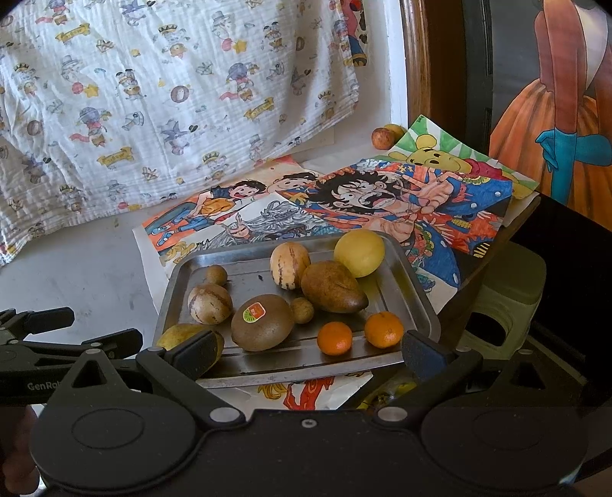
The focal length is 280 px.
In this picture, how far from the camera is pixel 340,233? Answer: ~15.4 inches
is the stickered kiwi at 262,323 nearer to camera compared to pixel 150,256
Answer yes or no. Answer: yes
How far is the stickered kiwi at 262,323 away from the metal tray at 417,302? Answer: ~6.4 inches
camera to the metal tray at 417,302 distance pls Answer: ~11.4 inches
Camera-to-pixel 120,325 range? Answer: ~24.4 inches
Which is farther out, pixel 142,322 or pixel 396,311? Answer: pixel 142,322
